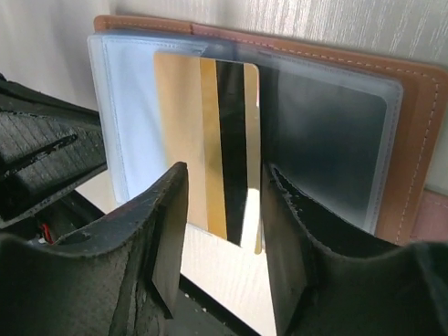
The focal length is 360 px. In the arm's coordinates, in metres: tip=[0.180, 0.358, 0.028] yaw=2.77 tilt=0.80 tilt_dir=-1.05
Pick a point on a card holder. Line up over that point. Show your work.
Card holder: at (426, 84)
Spot straight below the gripper: (228, 166)
Offset right in the picture: about 0.064 m
Offset up in the picture: about 0.047 m
Picture right, in the arm's axes = (cos(yaw), sin(yaw)) = (cos(2.77), sin(2.77)) = (-0.932, 0.363)
Picture up, in the arm's axes = (-sin(yaw), cos(yaw)) = (-0.363, -0.932)
Move = offset right * picture right + offset up * picture up = 0.064 * (-0.932, 0.363) + 0.047 * (-0.363, -0.932) = (-0.077, -0.021) m
New position = tip + move = (0.180, 0.358) + (-0.077, -0.021) = (0.103, 0.337) m
Length of the move = sqrt((-0.077)^2 + (-0.021)^2) = 0.080 m
Lined up before the move (within 0.02 m)? 0.080 >= 0.02, so no
